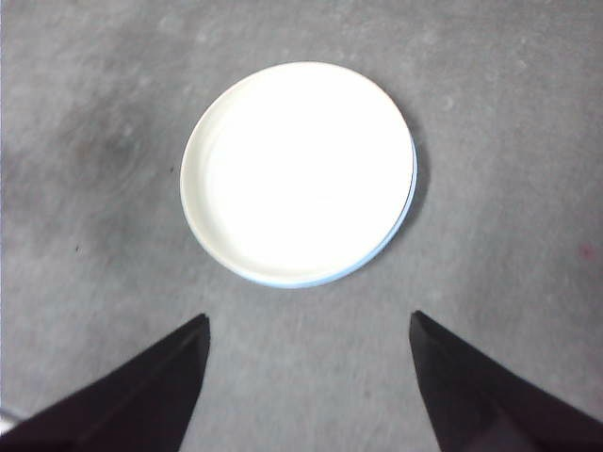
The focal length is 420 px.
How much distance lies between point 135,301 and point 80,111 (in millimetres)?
250

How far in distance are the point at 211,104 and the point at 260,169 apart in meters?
0.09

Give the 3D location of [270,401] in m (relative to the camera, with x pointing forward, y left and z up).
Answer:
(0.334, 0.030, -0.139)

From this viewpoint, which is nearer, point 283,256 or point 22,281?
point 283,256

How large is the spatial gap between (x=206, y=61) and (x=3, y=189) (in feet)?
0.89

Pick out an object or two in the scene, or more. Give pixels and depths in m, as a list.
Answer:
- white plate [299,171]: 0.397 m

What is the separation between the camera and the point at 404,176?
35.2 centimetres

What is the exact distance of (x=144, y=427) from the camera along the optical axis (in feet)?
0.28

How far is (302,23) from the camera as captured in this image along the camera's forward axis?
468 millimetres

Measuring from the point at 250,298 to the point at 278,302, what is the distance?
0.086ft

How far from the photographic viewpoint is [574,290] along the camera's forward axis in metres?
0.31

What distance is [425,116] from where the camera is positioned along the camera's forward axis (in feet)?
1.29

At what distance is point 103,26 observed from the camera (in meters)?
0.54

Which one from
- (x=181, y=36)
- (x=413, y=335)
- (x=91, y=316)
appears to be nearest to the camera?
(x=413, y=335)

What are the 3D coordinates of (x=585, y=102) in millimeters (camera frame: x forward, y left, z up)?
(359, -233, 103)

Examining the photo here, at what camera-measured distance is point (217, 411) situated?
341mm

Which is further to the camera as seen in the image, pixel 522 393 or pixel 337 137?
pixel 337 137

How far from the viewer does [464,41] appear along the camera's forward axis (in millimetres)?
409
